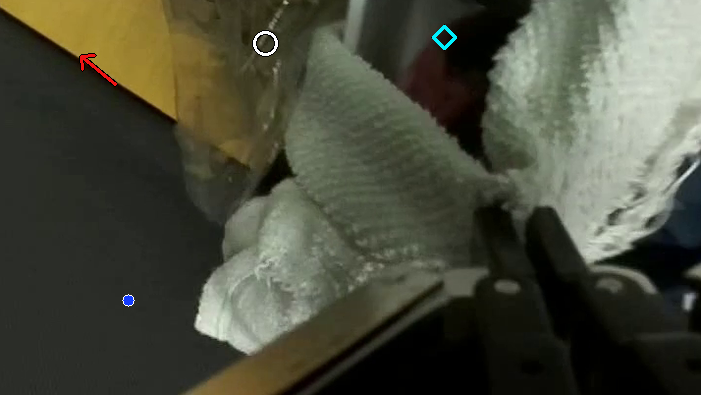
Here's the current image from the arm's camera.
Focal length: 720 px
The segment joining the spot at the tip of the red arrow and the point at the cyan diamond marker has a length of 26.6 centimeters.
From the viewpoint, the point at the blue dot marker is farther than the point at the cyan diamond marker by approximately 14.9 centimeters.
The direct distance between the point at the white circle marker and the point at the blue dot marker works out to 28.2 centimeters.
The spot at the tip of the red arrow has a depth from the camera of 51.6 centimeters.
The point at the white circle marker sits 34.8 centimeters from the camera.
